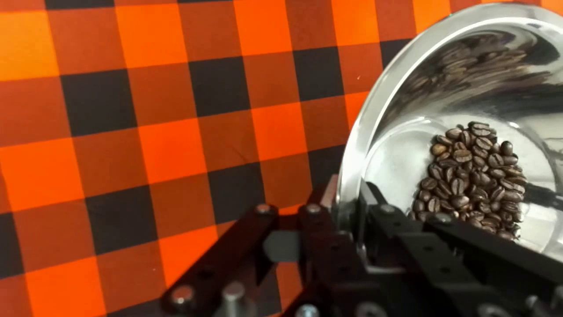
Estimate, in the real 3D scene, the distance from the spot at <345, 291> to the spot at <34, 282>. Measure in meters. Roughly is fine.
0.22 meters.

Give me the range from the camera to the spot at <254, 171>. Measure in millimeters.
247 millimeters.

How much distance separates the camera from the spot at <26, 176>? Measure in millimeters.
206 millimeters.

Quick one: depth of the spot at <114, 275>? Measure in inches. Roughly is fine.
9 inches.

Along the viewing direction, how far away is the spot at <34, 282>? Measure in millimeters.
209 millimeters.

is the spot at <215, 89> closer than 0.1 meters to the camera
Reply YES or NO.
NO.

